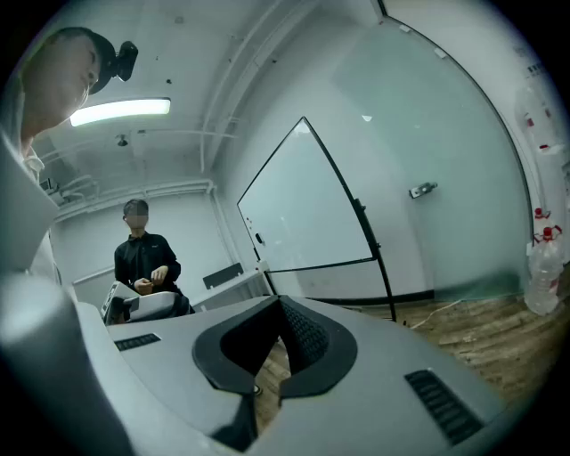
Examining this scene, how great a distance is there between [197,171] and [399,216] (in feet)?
12.232

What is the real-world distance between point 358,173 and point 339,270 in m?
1.123

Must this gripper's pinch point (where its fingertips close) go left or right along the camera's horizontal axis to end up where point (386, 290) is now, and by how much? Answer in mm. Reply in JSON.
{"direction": "right", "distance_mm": 591}

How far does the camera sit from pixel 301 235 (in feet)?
3.406

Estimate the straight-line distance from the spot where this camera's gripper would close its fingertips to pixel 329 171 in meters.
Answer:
0.764

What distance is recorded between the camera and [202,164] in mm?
2330

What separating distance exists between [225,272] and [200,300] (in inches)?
35.44

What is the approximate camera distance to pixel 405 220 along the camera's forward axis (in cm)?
95.3

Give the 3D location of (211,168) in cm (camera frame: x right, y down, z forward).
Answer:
(-187.5, -157.0, 307.5)

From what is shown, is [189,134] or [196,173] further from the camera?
[196,173]

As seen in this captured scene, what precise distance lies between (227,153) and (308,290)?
3.141 metres

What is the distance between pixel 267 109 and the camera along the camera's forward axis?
164.3 cm

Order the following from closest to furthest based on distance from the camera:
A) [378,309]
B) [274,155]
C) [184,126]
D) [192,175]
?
[274,155] < [378,309] < [184,126] < [192,175]

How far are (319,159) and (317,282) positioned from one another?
1.645 metres

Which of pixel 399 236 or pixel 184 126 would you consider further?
pixel 184 126

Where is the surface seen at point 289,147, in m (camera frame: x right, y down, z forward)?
(0.041, -0.564, 0.843)

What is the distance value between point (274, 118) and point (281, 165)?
130.9cm

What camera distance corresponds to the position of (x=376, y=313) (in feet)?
3.932

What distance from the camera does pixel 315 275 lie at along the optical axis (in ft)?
5.987

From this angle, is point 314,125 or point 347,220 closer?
point 347,220

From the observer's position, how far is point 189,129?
198.6cm

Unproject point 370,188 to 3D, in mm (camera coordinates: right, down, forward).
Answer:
(808, -385, 1110)

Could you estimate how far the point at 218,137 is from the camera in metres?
2.179

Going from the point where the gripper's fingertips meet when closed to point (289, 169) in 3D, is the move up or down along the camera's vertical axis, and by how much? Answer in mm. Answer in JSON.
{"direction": "up", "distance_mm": 477}

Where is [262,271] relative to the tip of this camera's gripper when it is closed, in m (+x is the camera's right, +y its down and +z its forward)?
(-0.235, 0.416, 1.352)

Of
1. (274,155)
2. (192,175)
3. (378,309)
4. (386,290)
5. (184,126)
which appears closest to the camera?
(386,290)

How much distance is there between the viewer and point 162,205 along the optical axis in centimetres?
217.1
